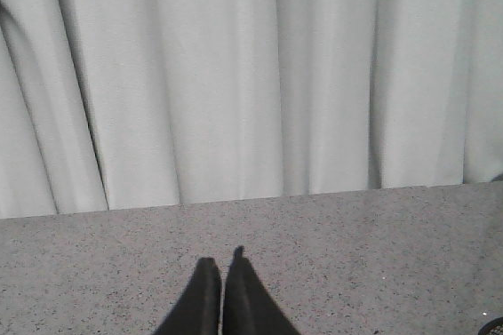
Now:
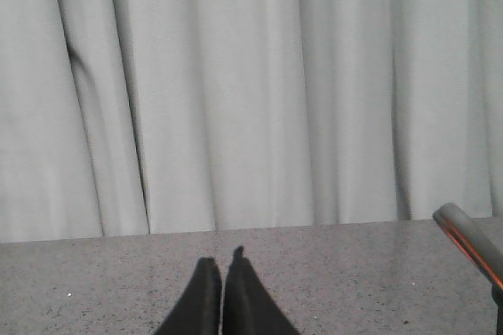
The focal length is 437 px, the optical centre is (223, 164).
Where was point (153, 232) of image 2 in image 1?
[112, 207]
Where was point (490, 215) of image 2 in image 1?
[460, 183]
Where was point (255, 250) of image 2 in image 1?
[222, 231]
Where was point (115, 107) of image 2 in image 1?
[58, 73]
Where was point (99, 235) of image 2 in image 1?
[51, 211]
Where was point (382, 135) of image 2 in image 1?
[359, 101]
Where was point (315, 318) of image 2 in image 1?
hidden
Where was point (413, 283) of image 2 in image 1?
[383, 275]
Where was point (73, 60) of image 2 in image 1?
[2, 15]
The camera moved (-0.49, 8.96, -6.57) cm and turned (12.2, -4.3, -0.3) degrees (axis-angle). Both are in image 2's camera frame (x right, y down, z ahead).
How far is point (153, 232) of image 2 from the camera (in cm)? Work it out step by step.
Same point in image 1: (112, 207)
Lens distortion: small
Corrected for the turn = (112, 207) rotated by (-12.2, 4.3, 0.3) degrees = (142, 302)
Shift in y = 302 - 232 = 70 px
Pixels from centre = 302 - 164 = 138 px
Depth = (focal length × move down - pixels from centre × move ahead) / shift = (437 × 8.96 - 138 × (-6.57)) / 70 = (3915.52 - (-906.66)) / 70 = 4822.18 / 70 = 68.9 cm
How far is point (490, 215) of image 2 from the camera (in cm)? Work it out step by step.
Same point in image 1: (460, 183)
Lens distortion: small
Corrected for the turn = (460, 183) rotated by (-12.2, 4.3, 0.3) degrees = (513, 283)
Shift in y = 283 - 215 = 68 px
Pixels from centre = 283 - 164 = 119 px
Depth = (focal length × move down - pixels from centre × move ahead) / shift = (437 × 8.96 - 119 × (-6.57)) / 68 = (3915.52 - (-781.83)) / 68 = 4697.35 / 68 = 69.1 cm
